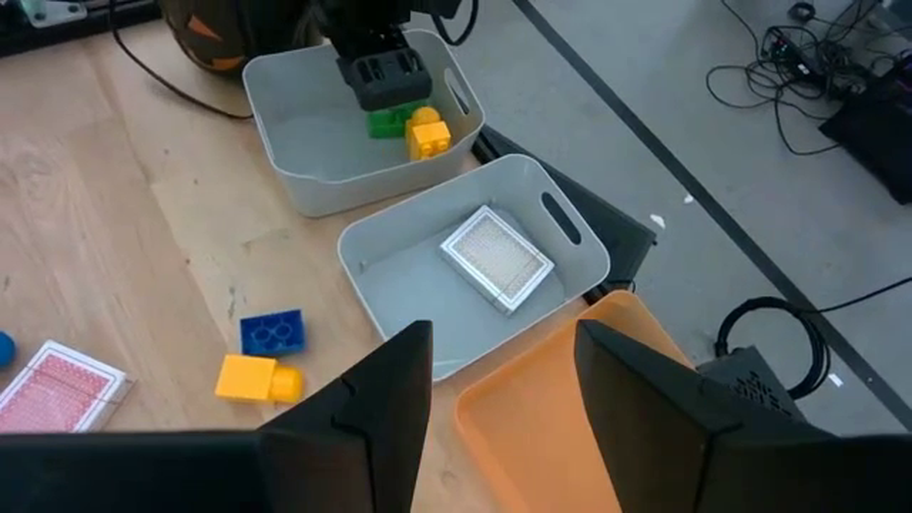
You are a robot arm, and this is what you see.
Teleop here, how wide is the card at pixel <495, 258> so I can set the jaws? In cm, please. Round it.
About 9 cm across.
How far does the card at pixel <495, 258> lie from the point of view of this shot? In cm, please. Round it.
43 cm or so.
